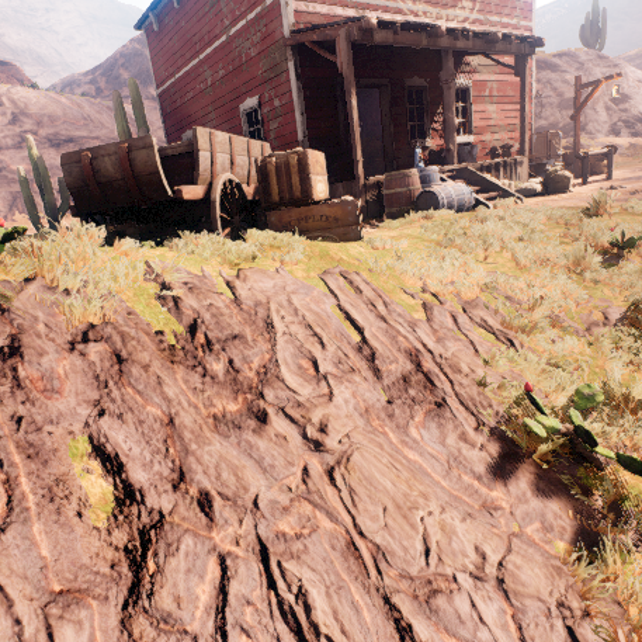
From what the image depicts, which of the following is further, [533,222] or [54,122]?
[54,122]

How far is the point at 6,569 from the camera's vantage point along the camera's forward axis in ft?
4.16

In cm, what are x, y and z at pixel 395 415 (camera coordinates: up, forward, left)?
(-59, 286, -46)

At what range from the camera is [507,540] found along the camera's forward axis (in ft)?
8.14

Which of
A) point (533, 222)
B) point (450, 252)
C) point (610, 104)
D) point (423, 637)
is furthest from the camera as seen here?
point (610, 104)

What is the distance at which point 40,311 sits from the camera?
1.97m

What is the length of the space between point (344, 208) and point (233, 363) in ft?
10.3

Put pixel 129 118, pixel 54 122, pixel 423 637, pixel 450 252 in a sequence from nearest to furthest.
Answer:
pixel 423 637 → pixel 450 252 → pixel 54 122 → pixel 129 118

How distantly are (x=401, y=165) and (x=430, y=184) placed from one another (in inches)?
151

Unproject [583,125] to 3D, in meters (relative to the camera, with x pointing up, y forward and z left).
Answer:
(12.00, 29.30, -16.03)

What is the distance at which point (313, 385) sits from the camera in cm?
268

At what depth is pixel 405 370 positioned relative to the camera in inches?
128

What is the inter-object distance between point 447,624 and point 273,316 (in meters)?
1.92

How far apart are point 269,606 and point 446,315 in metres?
2.93

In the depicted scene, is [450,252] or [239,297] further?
[450,252]

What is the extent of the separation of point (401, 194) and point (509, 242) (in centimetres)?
357

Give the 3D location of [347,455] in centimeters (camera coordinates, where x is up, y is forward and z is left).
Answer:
(-72, 241, -13)

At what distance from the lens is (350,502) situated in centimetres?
221

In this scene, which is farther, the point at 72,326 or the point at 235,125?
the point at 235,125

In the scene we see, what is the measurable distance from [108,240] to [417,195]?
5.85 meters

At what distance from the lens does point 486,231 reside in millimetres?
5889

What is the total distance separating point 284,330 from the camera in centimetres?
294

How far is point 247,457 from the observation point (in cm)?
213
